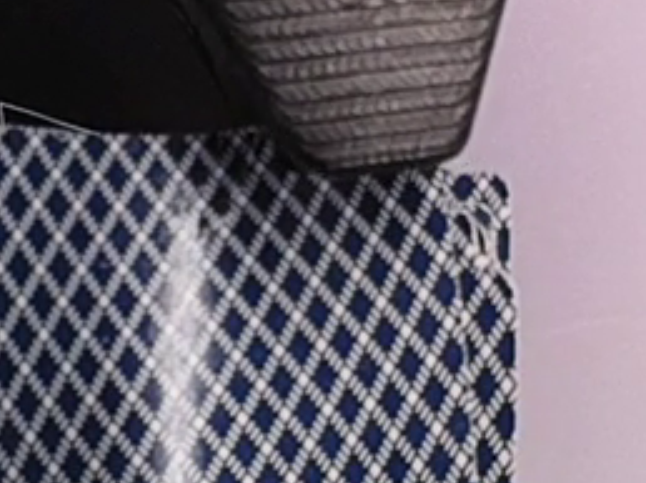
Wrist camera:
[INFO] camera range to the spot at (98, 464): 63 millimetres
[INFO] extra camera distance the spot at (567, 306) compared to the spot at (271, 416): 607 millimetres
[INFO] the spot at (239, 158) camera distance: 70 millimetres
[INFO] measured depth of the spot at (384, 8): 68 millimetres
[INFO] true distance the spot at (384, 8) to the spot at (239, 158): 17 millimetres
